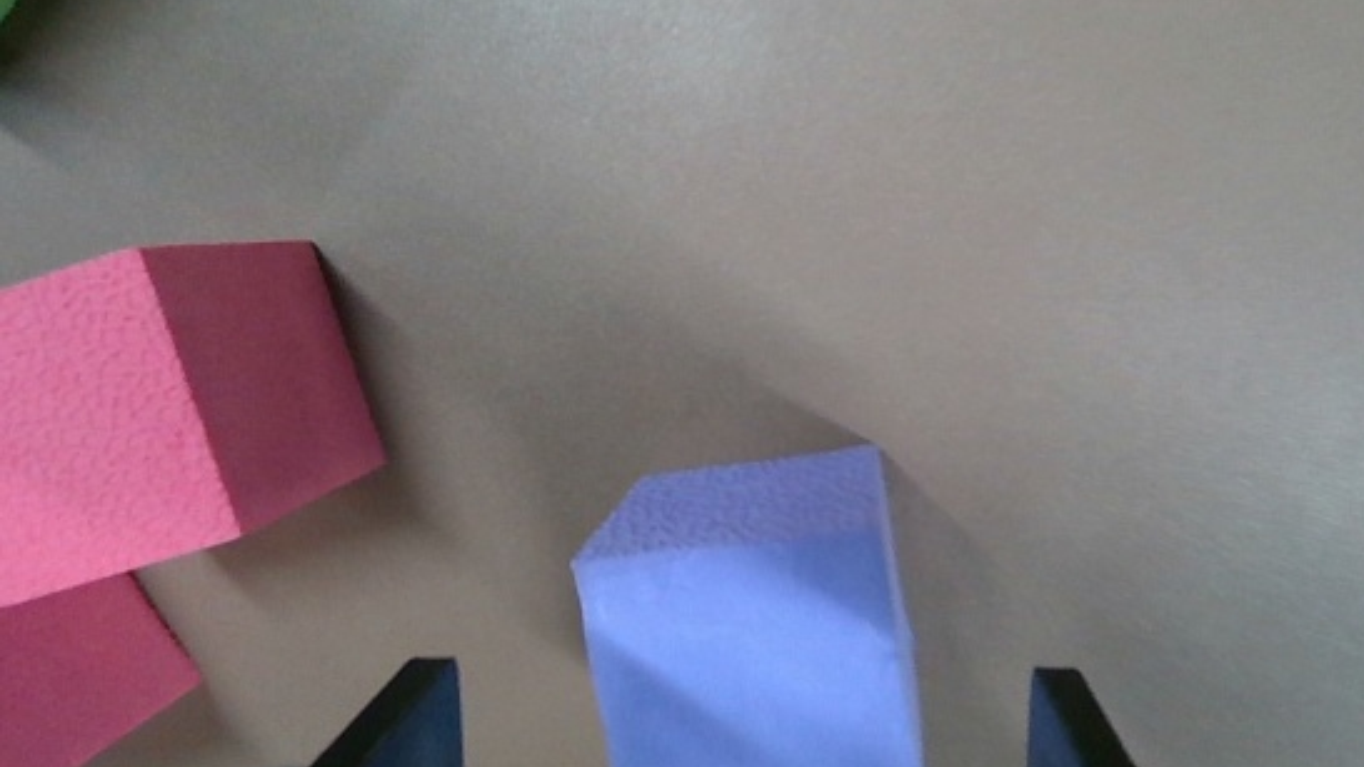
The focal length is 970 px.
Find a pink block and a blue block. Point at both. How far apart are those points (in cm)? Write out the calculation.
Pink block: pixel (181, 390), depth ~ 18.5 cm
Blue block: pixel (745, 628), depth ~ 17.9 cm
Difference in the image plane ~ 11.7 cm
Depth difference = 18.5 - 17.9 = 0.6 cm
Total distance = sqrt(difference in the image plane**2 + depth difference**2) = sqrt(11.7**2 + 0.6**2) = 11.7 cm
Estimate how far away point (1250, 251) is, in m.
0.221
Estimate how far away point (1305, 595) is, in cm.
23.1
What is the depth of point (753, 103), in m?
0.225
